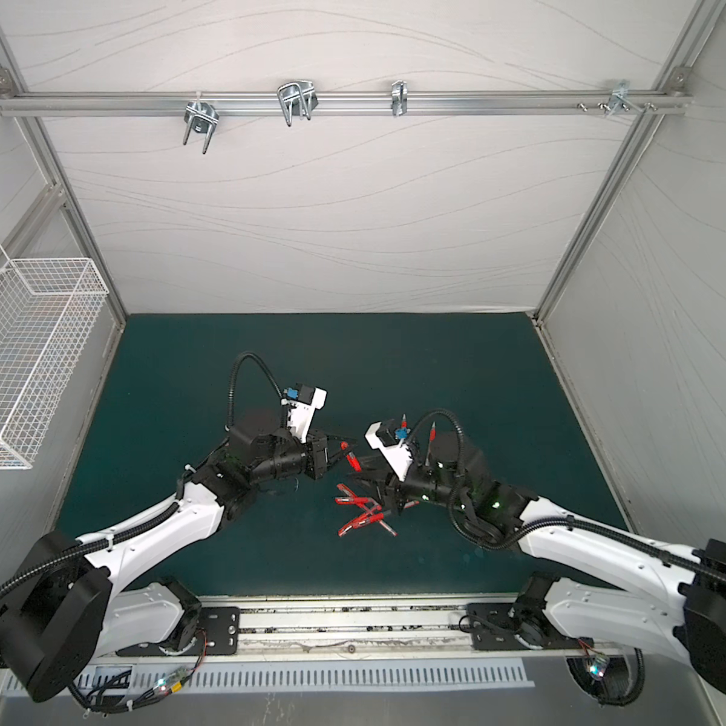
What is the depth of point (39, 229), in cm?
85.3
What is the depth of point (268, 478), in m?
0.680
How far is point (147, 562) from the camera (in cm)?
49.5
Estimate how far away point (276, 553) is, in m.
0.837
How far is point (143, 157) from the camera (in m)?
0.923
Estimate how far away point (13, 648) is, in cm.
41.5
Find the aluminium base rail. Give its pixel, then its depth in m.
(284, 631), 0.763 m
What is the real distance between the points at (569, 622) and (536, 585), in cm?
7.4
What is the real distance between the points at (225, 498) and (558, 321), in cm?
105.6
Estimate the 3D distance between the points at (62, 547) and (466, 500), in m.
0.497
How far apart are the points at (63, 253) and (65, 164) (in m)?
0.189
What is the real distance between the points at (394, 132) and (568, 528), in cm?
75.8
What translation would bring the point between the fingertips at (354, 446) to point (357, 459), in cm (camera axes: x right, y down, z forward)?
0.6, 2.2, 0.1
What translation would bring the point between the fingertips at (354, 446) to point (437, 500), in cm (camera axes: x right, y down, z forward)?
11.7, 6.0, -9.8
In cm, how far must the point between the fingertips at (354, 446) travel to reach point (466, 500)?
21.0
